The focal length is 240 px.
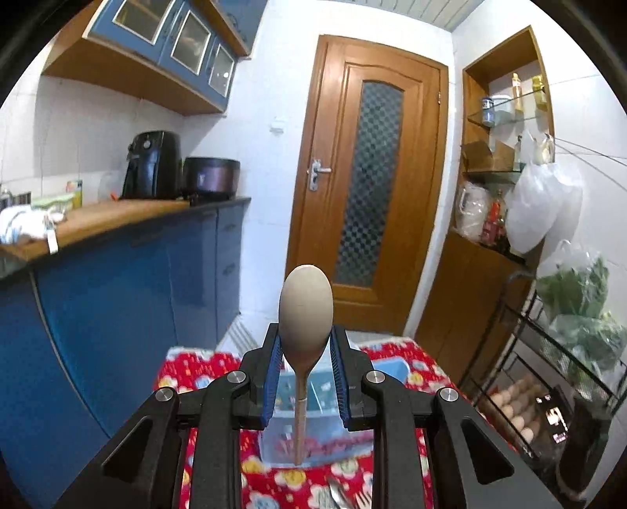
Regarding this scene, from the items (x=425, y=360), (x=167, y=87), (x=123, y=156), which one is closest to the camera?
(x=425, y=360)

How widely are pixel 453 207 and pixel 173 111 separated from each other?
1756 mm

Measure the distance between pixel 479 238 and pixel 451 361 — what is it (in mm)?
630

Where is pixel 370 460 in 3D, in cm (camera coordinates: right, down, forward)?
(8.6, 26.9, 25.1)

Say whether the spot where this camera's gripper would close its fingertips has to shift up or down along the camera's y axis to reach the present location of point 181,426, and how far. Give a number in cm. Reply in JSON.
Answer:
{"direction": "down", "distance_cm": 1.7}

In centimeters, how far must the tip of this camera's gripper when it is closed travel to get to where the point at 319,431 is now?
16.7

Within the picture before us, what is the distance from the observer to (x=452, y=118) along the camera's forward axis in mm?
1122

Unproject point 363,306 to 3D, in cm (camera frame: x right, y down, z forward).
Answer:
(35.6, 24.8, 154.2)

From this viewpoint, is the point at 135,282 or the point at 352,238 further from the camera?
the point at 352,238

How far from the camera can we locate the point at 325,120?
1186 millimetres

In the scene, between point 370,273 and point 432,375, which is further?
point 370,273

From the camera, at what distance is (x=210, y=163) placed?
1.022 m

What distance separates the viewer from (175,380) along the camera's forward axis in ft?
1.155

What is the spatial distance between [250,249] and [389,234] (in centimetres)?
86.1

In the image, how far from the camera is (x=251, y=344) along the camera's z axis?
4.460 feet

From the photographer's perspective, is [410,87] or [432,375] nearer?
[432,375]

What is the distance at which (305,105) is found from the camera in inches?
46.32

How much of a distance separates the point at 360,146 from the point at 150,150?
107.3 cm

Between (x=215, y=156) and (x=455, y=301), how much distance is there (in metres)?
1.587

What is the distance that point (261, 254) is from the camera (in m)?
1.489

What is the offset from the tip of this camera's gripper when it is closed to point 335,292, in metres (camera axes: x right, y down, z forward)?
(0.169, 0.118, 1.387)

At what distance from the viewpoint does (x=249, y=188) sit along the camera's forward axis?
135.7 cm

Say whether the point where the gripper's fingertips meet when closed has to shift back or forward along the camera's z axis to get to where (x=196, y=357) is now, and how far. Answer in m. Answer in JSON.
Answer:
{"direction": "forward", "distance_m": 0.286}

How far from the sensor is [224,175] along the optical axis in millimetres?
1085

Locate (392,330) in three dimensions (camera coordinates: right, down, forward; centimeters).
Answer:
(59.0, 43.8, 159.5)

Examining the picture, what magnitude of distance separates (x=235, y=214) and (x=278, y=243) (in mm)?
328

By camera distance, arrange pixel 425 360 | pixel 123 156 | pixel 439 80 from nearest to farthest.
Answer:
pixel 425 360, pixel 123 156, pixel 439 80
